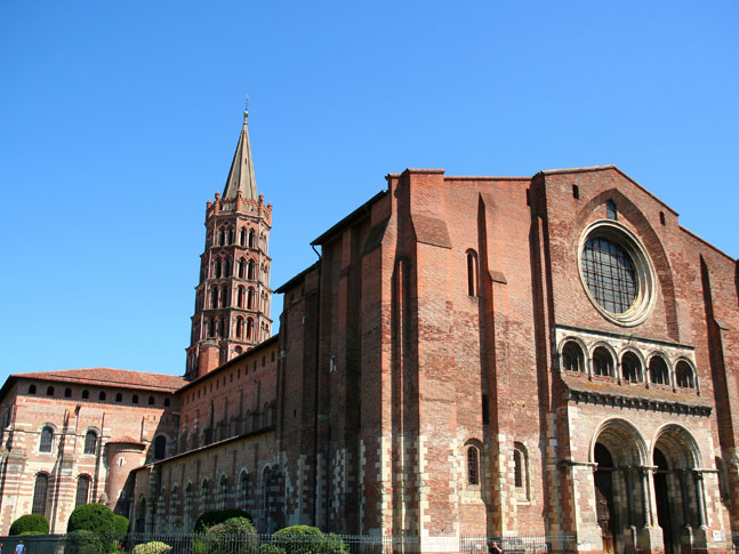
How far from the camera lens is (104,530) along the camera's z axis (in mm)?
34770

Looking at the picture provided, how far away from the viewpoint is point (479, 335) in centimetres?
2559

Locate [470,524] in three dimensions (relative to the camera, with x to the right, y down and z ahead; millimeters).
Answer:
(3233, 7970, 23088)

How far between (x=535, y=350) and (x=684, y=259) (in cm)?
1021

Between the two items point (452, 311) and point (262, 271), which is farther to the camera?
point (262, 271)

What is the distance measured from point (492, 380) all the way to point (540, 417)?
97.8 inches

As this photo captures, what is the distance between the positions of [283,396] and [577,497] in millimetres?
13206

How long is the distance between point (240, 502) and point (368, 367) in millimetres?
13857

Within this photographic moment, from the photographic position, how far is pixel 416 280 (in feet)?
79.9

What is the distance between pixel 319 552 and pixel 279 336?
1551cm

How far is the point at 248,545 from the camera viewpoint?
20.5 m

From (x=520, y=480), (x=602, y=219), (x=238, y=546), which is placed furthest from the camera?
(x=602, y=219)

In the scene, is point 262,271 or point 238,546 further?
point 262,271

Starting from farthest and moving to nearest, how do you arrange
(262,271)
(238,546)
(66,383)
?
(262,271)
(66,383)
(238,546)

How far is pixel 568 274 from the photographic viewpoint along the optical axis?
28.1m

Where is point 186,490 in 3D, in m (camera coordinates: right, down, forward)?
(-10.56, 12.36, 41.91)

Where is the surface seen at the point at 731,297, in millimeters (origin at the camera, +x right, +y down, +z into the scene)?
(16841, 957, 33120)

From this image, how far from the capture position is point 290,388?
30836mm

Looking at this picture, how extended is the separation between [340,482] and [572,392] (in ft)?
29.3

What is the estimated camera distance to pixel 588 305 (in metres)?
28.3

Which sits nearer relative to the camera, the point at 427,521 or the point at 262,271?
the point at 427,521

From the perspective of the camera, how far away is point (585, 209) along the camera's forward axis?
97.8ft

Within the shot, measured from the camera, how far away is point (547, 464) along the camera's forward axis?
25221 mm
